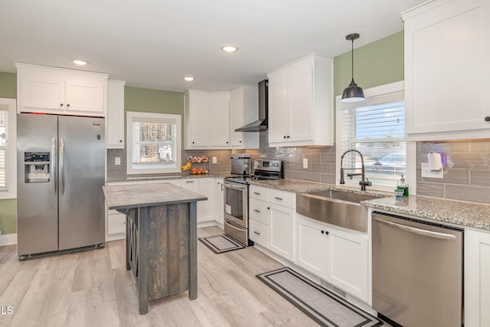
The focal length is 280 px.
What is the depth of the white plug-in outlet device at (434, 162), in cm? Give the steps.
Edges: (434, 152), (434, 171)
Real size ≈ 15.2 cm
Size in pixels = 171 - 152 = 19 px
Depth = focal length · real size / size in pixels = 280 · 15.2 / 19 = 224.0 cm
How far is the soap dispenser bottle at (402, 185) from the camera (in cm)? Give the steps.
Edges: (401, 174), (404, 196)
Real size ≈ 19.0 cm
Size in pixels = √((404 - 401)² + (196 - 174)²) = 22 px
Depth = focal length · real size / size in pixels = 280 · 19.0 / 22 = 241.8 cm
